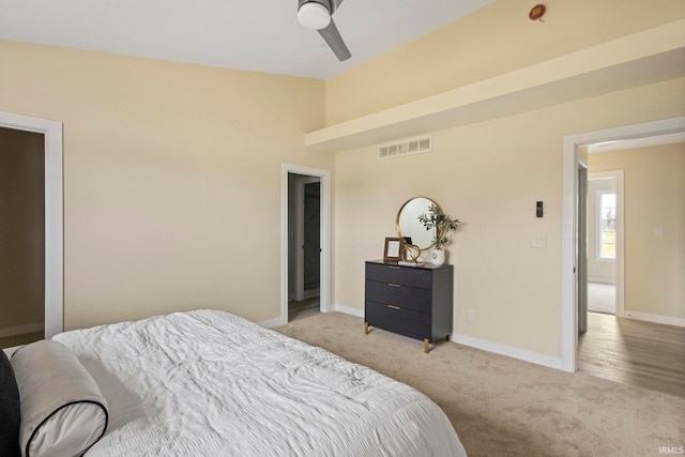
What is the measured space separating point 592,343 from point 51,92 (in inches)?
225

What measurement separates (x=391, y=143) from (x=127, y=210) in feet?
9.87

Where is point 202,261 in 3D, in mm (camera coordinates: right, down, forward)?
(-1497, 356, 3602)

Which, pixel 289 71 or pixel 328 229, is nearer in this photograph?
pixel 289 71

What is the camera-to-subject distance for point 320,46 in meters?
3.49

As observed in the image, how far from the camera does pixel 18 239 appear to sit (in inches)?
150

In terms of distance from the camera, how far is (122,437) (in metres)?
1.06

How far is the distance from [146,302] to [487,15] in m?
4.31

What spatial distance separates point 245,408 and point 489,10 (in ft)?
12.6

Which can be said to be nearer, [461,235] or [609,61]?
[609,61]

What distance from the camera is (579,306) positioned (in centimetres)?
400

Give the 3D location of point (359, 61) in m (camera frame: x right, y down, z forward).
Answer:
(0.21, -2.14, 4.30)

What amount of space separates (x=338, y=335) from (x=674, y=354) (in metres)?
3.37

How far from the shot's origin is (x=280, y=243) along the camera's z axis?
4258 millimetres

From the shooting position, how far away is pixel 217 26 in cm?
280

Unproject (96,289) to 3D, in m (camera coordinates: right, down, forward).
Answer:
(-2.17, 0.54, 2.96)

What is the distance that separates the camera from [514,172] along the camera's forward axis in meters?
3.31

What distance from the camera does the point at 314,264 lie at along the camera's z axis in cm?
627

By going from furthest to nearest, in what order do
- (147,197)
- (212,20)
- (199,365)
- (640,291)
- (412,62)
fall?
(640,291)
(412,62)
(147,197)
(212,20)
(199,365)

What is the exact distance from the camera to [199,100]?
355 cm

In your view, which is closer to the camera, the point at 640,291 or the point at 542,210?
the point at 542,210

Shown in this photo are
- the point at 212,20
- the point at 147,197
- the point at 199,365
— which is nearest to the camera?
the point at 199,365

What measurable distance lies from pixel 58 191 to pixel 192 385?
238 centimetres
